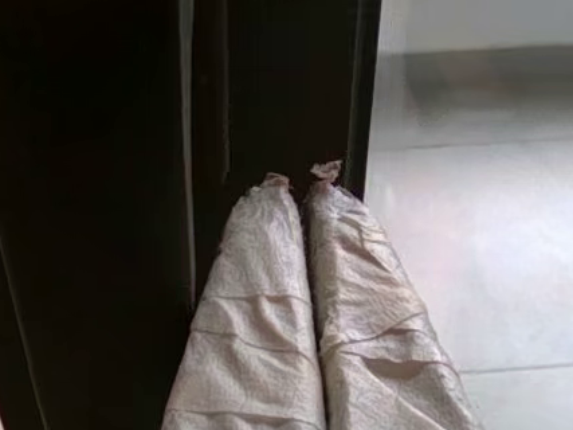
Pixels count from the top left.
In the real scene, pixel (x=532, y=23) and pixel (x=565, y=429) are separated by 1.08m, point to point.
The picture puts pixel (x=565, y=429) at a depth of 1.37m.
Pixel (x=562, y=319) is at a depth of 1.55m.
